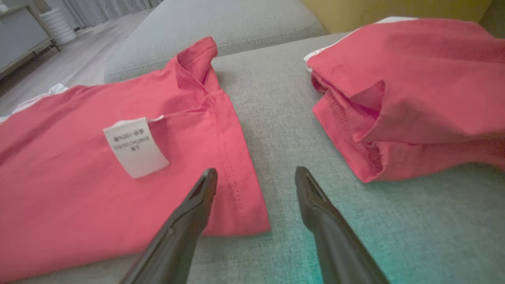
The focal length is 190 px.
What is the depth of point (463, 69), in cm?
10.7
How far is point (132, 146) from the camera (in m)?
0.113
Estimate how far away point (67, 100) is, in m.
0.238
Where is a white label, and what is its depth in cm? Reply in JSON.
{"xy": [133, 145], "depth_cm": 11.3}
